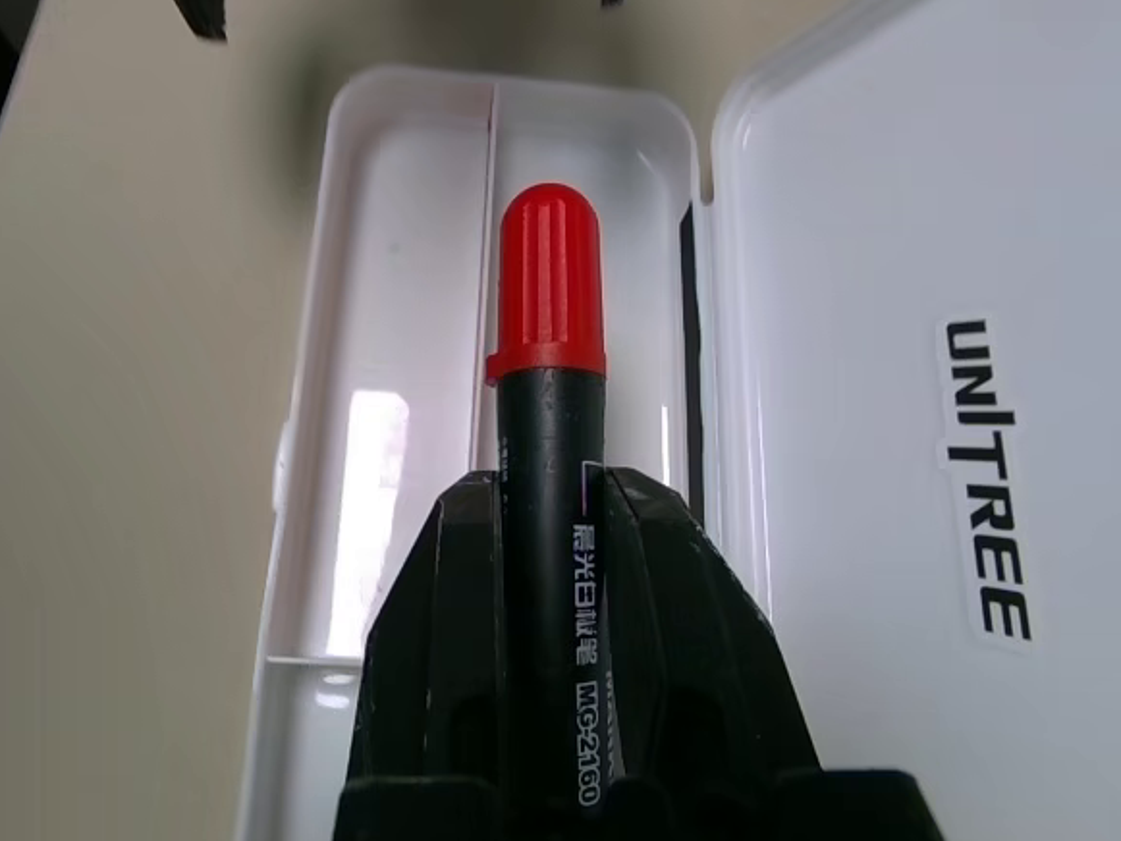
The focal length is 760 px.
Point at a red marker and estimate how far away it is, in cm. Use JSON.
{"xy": [550, 357], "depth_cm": 11.5}
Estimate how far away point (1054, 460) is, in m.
0.114
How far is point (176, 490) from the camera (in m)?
0.164
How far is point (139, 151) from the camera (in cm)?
18.7
